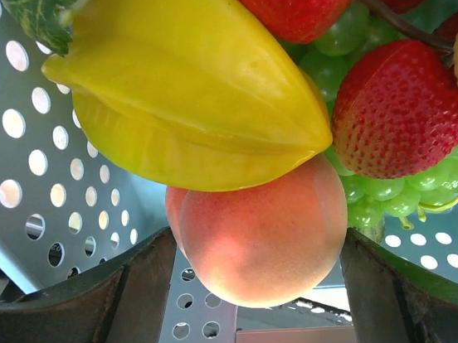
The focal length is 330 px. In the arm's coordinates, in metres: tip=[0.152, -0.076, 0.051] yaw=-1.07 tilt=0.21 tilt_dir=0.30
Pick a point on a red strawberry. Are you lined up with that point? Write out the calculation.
Red strawberry: pixel (402, 115)
Spot straight below the gripper: (258, 236)
Error right in the picture ≈ 0.037 m
Error up in the picture ≈ 0.072 m
Picture right, in the arm's axes = (cos(yaw), sin(yaw)) = (cos(-1.07), sin(-1.07)) = (0.480, -0.877)
Picture up, in the arm's axes = (-sin(yaw), cos(yaw)) = (0.877, 0.480)
Move = error right * picture right + error up * picture up = 0.037 * (0.480, -0.877) + 0.072 * (0.877, 0.480) = (0.081, 0.002) m
Goal = tip + move = (0.152, -0.076) + (0.081, 0.002) = (0.233, -0.074) m
Distance to move = sqrt(0.081^2 + 0.002^2) = 0.081 m
Lined up (within 0.02 m)? 0.081 >= 0.02, so no
